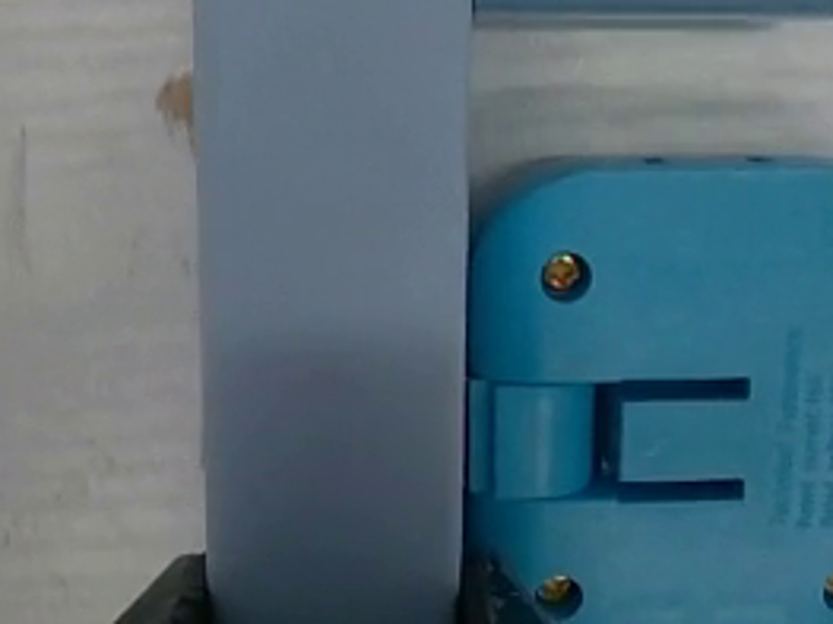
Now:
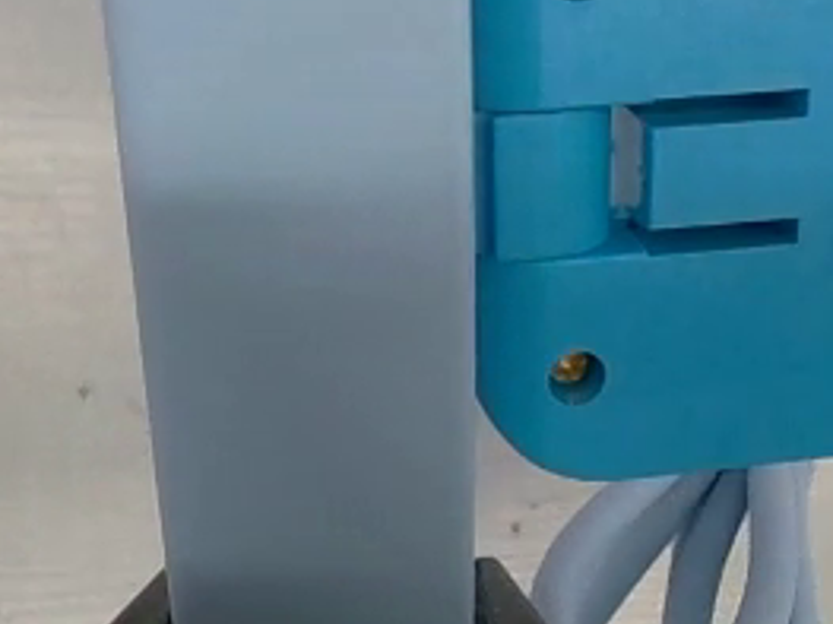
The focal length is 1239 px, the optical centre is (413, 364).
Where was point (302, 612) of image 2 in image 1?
moved
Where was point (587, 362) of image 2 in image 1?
moved
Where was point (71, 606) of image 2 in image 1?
out of view
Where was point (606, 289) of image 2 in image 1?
moved
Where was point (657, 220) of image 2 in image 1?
moved
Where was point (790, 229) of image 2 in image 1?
moved
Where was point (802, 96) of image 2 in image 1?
moved
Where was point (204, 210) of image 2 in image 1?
moved
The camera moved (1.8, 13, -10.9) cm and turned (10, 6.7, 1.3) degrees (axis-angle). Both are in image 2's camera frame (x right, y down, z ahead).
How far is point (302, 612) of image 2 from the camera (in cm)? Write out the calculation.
In image 1: it moved, so can't triangulate
Depth: about 10.7 cm
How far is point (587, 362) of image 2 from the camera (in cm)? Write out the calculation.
In image 1: it moved, so can't triangulate
Depth: about 12.7 cm
